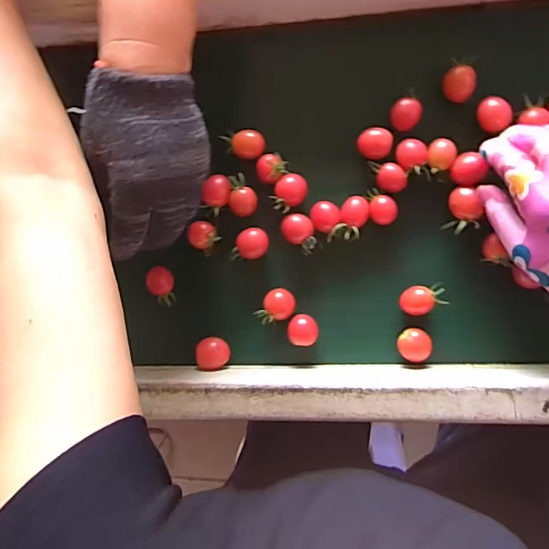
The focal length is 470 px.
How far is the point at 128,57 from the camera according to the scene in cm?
31.5

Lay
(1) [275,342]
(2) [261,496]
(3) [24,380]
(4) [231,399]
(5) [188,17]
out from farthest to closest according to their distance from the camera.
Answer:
(1) [275,342] > (4) [231,399] > (5) [188,17] > (2) [261,496] > (3) [24,380]

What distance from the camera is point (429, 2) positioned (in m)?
0.370

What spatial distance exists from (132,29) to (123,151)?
3.17 inches

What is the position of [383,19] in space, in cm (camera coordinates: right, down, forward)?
(10.1, -23.8, 44.0)

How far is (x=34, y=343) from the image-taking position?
0.241 meters

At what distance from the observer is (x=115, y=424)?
0.761 feet

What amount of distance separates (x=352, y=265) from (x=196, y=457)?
72.6cm

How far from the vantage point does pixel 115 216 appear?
0.339 metres

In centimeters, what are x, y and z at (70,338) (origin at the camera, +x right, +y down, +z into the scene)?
(-10.7, 3.3, 24.6)

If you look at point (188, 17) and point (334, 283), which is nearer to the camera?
point (188, 17)

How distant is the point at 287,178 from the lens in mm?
412

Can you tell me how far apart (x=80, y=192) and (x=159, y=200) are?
0.053m

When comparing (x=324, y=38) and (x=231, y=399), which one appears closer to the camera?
(x=231, y=399)

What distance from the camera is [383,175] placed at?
39.8 cm

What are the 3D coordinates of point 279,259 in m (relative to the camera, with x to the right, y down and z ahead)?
(0.005, -0.014, 0.436)

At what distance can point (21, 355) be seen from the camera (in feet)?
0.789

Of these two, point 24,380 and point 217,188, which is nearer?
point 24,380

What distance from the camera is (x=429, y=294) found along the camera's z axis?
1.304 ft

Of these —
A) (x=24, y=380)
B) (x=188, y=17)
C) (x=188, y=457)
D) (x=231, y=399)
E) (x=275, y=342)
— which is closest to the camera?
(x=24, y=380)

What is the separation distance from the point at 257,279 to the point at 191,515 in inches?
9.28

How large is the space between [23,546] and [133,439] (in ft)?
0.207

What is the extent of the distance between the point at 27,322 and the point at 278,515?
18.4cm
